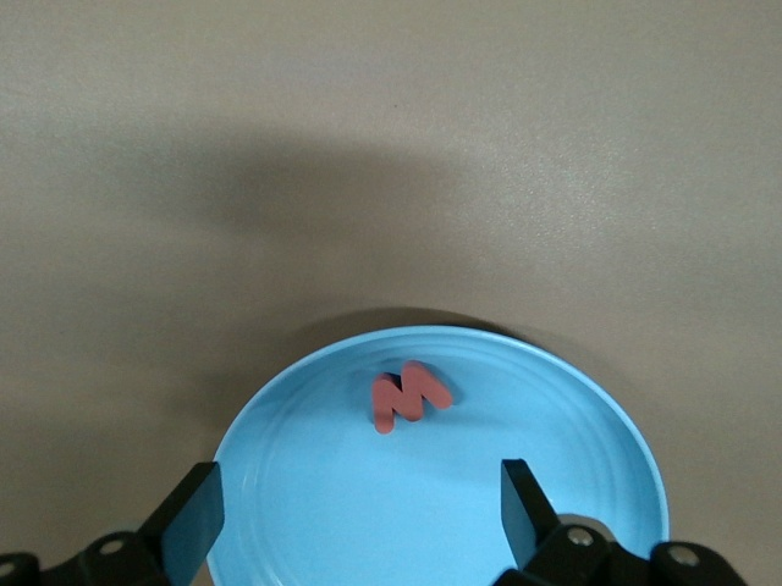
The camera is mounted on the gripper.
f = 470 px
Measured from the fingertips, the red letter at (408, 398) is 4.6 cm away.
